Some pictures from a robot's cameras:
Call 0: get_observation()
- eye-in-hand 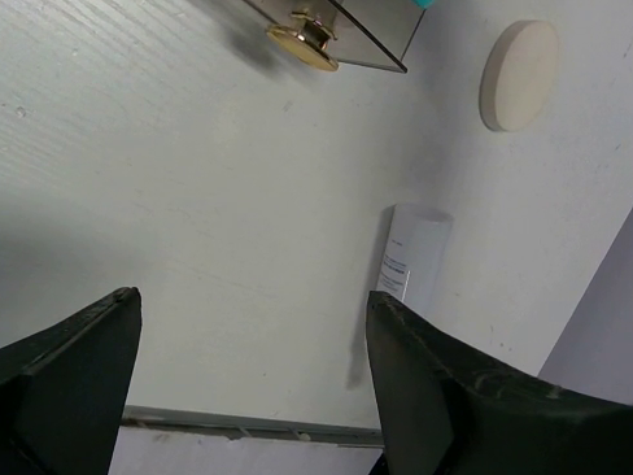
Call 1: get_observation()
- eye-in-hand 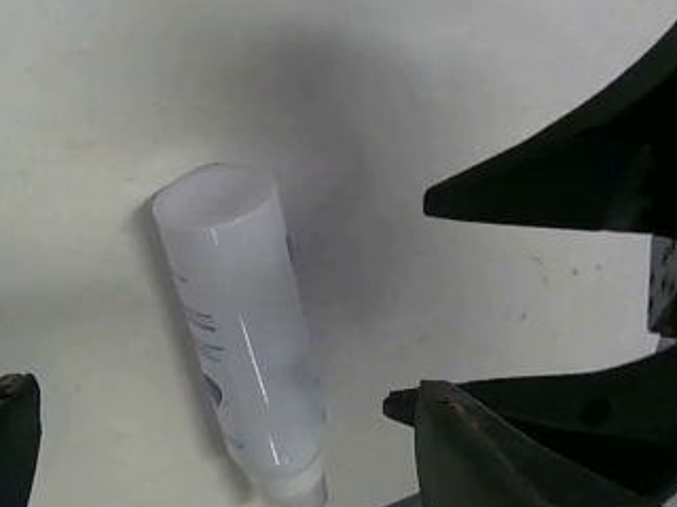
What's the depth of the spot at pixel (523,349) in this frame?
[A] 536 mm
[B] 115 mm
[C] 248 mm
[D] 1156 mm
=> [A] 536 mm
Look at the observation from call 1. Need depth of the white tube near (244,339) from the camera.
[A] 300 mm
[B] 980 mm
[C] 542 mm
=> [A] 300 mm
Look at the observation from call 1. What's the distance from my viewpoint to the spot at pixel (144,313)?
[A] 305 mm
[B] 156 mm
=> [A] 305 mm
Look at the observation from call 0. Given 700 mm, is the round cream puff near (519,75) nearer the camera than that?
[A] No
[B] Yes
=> [B] Yes
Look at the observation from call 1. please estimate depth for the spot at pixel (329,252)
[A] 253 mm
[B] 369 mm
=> [B] 369 mm
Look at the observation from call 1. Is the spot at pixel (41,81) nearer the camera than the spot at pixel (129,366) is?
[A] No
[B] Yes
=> [B] Yes
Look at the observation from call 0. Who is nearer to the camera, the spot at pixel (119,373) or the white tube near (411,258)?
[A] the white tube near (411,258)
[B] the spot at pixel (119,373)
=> [B] the spot at pixel (119,373)
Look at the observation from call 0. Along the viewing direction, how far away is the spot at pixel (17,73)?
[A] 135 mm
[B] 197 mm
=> [B] 197 mm
